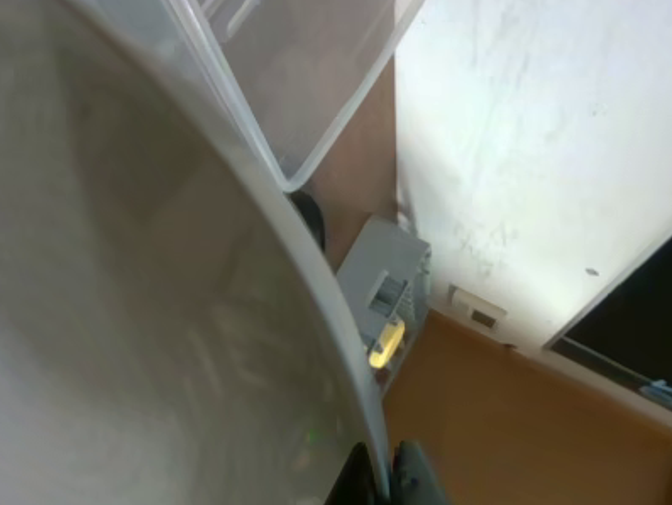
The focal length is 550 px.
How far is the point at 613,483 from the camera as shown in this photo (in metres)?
1.10

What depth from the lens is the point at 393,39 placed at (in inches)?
12.25

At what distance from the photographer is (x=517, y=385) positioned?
1.20 m

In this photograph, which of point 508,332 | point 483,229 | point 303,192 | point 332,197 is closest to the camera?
point 303,192

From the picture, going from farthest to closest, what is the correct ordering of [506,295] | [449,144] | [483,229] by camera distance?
1. [506,295]
2. [483,229]
3. [449,144]

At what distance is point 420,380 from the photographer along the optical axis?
1229 mm

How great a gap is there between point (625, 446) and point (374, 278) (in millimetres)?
756

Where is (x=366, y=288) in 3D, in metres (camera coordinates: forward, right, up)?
(0.813, 0.047, -0.054)

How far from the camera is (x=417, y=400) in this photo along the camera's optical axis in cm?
121.3

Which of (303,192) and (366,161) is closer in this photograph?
(303,192)

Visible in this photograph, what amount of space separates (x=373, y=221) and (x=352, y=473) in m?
0.77

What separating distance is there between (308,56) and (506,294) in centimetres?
77.1

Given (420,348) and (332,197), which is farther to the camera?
(420,348)

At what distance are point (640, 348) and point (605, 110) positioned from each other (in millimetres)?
562

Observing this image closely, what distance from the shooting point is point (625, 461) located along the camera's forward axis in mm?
1113

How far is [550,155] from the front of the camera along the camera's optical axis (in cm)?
62.5

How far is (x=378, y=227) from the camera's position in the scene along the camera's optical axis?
84.6cm

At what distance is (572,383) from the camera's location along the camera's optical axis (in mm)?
1184

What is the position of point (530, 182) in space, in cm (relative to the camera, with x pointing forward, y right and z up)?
(68.6, 25.0, 9.0)

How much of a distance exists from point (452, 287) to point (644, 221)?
48.9cm

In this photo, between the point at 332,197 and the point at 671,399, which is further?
the point at 671,399

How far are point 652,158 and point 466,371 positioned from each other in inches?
30.44

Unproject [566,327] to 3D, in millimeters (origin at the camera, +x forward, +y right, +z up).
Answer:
(979, 429, -140)
